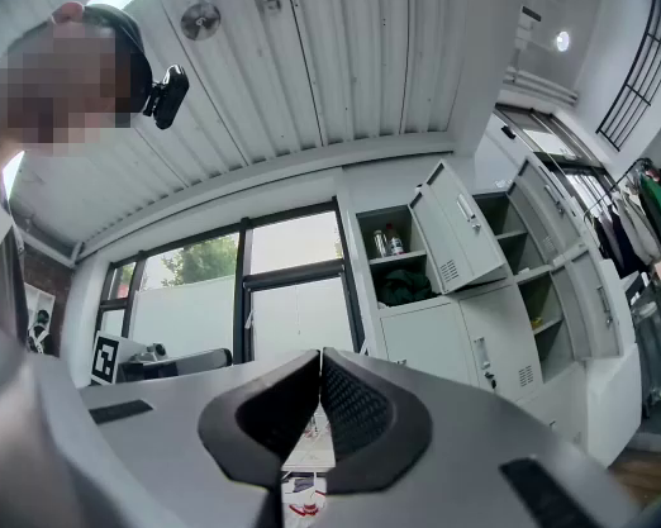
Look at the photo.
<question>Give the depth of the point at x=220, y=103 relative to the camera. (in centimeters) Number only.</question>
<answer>102.8</answer>
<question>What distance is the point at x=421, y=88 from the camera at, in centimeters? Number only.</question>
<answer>110.8</answer>
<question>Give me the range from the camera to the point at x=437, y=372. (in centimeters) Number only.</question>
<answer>53.6</answer>
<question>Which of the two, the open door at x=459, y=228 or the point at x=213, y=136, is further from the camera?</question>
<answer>point at x=213, y=136</answer>
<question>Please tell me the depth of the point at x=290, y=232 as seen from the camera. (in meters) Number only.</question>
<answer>1.795</answer>
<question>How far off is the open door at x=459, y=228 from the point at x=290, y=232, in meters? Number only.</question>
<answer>1.486</answer>
